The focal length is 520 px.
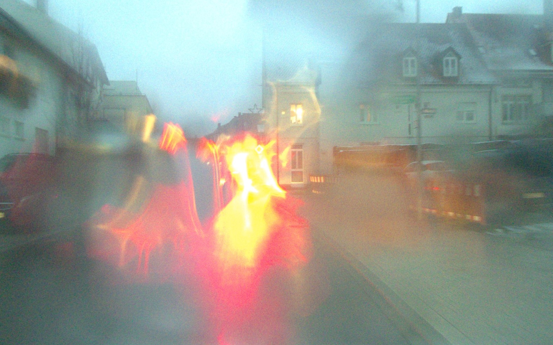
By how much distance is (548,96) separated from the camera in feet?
124

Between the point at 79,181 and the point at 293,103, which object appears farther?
the point at 293,103

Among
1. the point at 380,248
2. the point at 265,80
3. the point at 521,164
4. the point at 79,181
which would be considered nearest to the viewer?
the point at 380,248

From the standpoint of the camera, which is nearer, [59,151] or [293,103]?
[59,151]

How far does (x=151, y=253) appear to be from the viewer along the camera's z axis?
354 inches

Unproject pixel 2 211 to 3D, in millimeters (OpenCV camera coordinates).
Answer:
(-6453, 874, 12208)

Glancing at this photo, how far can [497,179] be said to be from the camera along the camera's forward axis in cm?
1289

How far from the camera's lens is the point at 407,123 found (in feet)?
117

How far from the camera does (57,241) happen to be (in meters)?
11.4

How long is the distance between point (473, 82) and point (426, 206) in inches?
901

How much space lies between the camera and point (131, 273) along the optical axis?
295 inches

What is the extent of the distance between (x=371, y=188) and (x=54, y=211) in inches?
426

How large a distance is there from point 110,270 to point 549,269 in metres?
6.33

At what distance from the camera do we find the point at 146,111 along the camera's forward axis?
73.2 metres

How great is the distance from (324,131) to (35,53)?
1786 centimetres

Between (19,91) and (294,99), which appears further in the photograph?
(294,99)

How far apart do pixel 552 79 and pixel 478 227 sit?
31.3 metres

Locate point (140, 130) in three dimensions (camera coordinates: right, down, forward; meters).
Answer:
(-19.19, -5.67, 73.11)

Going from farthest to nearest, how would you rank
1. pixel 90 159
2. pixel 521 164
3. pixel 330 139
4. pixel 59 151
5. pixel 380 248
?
pixel 90 159 → pixel 330 139 → pixel 59 151 → pixel 521 164 → pixel 380 248

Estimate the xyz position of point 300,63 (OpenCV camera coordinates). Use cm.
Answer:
(172, -731, 3635)

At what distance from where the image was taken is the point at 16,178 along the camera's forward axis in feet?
40.7

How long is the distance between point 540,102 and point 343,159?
1885cm

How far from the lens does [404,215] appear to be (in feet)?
51.1
